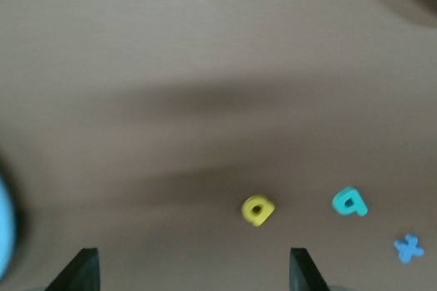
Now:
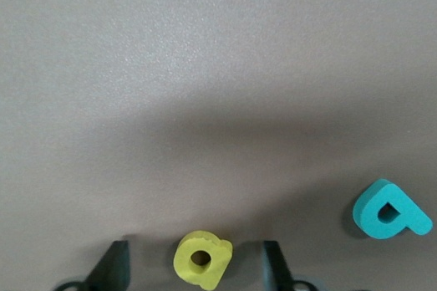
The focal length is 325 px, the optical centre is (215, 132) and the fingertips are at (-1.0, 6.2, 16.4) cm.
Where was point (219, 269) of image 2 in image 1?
[264, 216]
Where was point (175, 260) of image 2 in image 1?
[243, 208]
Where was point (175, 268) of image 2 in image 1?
[242, 212]
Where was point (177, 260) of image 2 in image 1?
[246, 207]
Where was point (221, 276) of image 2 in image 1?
[265, 219]
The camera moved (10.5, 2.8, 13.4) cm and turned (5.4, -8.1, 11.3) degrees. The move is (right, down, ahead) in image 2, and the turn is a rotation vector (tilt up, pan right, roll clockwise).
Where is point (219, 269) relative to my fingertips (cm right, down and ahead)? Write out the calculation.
In image 1: (264, 216)
Lens distortion: small
Corrected for the turn = (264, 216) rotated by (-5.4, 8.1, -11.3) degrees = (334, 236)
Shift in x = 334 - 219 = 115 px
Pixels from centre = 334 - 215 = 119 px
Depth = (focal length × move right - pixels from centre × move ahead) / shift = (325 × 10.5 - 119 × 13.4) / 115 = (3412.5 - 1594.6) / 115 = 1817.9 / 115 = 15.8 cm
Right of the camera = (x - centre x) × depth / focal length = (219 - 215) × 15.8 / 325 = 0.2 cm
Down from the camera = (y - centre y) × depth / focal length = (269 - 132) × 15.8 / 325 = 6.7 cm
From the fingertips = (right, down, depth) - fingertips = (0.2, 6.7, 15.8) - (-1.0, 6.2, 16.4) = (1.2, 0.5, -0.6) cm
Between the fingers? yes
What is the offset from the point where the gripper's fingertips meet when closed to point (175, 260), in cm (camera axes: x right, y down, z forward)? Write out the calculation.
In image 1: (243, 208)
Lens distortion: small
Corrected for the turn = (243, 208) rotated by (-5.4, 8.1, -11.3) degrees = (310, 231)
Shift in x = 310 - 175 = 135 px
Pixels from centre = 310 - 215 = 95 px
Depth = (focal length × move right - pixels from centre × move ahead) / shift = (325 × 10.5 - 95 × 13.4) / 135 = (3412.5 - 1273) / 135 = 2139.5 / 135 = 15.8 cm
Right of the camera = (x - centre x) × depth / focal length = (175 - 215) × 15.8 / 325 = -1.9 cm
Down from the camera = (y - centre y) × depth / focal length = (260 - 132) × 15.8 / 325 = 6.2 cm
From the fingertips = (right, down, depth) - fingertips = (-1.9, 6.2, 15.8) - (-1.0, 6.2, 16.4) = (-0.9, 0.0, -0.6) cm
Between the fingers? yes
